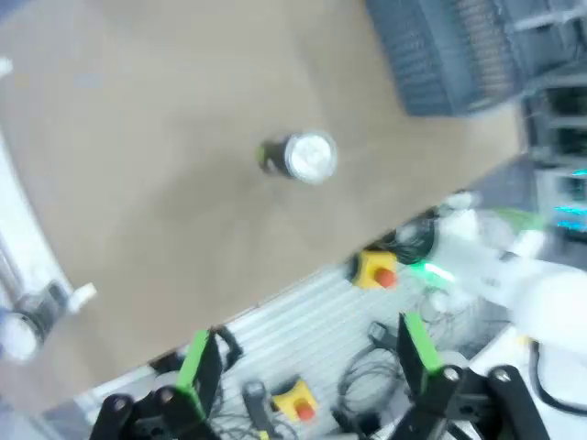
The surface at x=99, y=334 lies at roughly 422 millimetres from the camera.
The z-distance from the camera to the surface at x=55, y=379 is 403 millimetres.
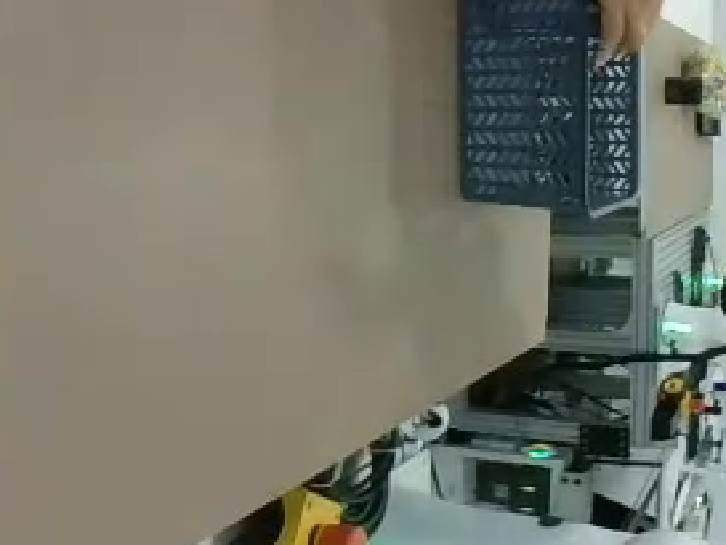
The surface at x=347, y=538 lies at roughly 838 millimetres from the camera.
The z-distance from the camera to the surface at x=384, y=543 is 1016 millimetres.
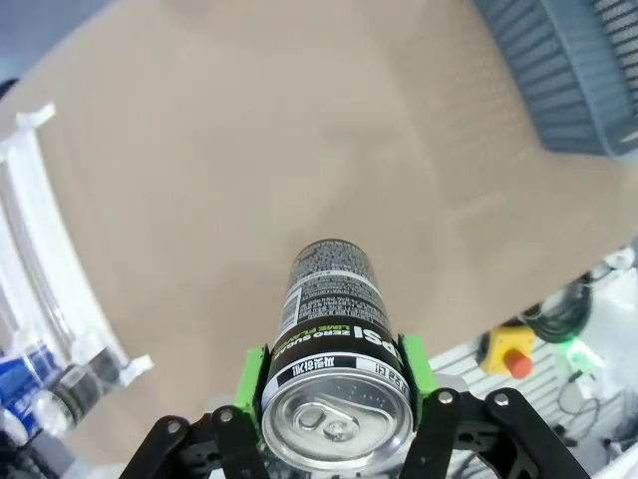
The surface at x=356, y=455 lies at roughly 115 millimetres from the camera.
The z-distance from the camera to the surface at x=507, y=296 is 403 millimetres.
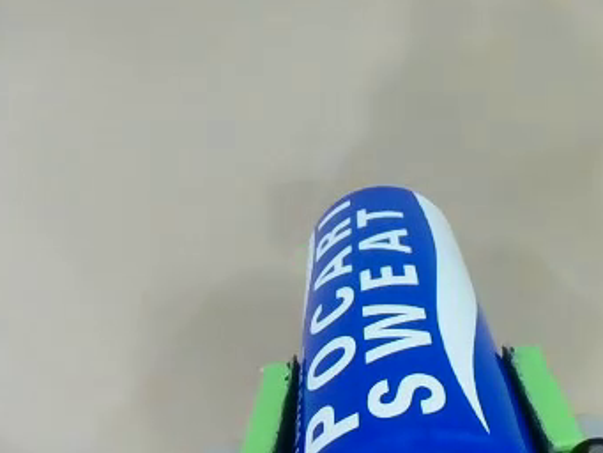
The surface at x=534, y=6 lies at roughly 258 millimetres from the camera.
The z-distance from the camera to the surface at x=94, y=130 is 298 millimetres.
